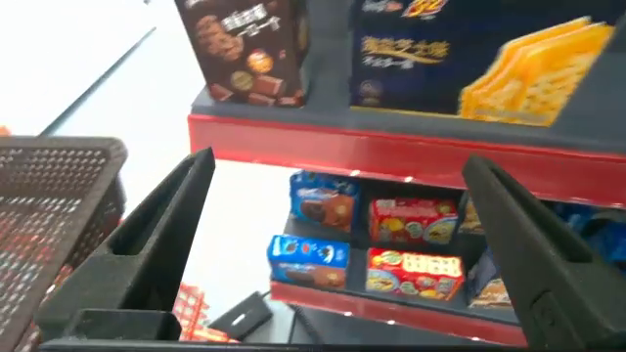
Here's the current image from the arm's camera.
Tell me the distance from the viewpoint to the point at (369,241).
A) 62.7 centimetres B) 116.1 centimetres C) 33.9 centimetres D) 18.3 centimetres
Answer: A
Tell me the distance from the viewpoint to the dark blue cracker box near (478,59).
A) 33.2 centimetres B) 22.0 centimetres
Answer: B
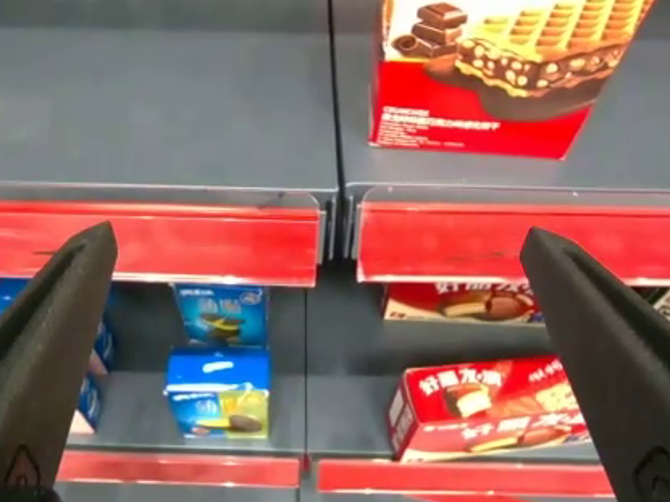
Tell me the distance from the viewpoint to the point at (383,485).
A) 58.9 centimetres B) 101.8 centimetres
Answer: A
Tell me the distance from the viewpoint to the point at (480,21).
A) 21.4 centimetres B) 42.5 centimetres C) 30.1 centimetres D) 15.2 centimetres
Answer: A
